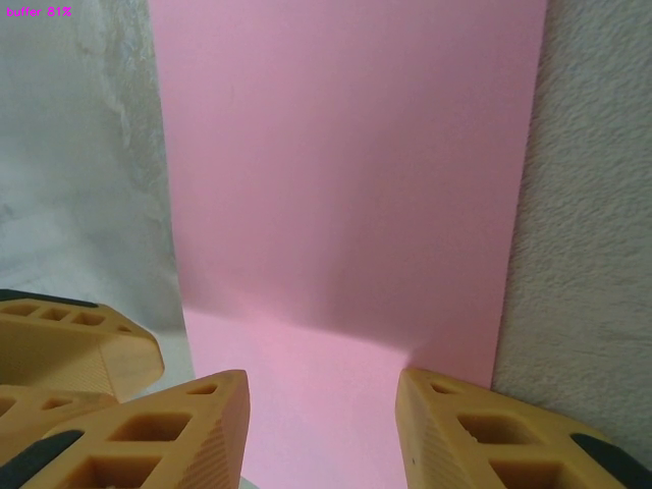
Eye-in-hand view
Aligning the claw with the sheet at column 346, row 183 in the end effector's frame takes 0 inches right and 2 inches up.
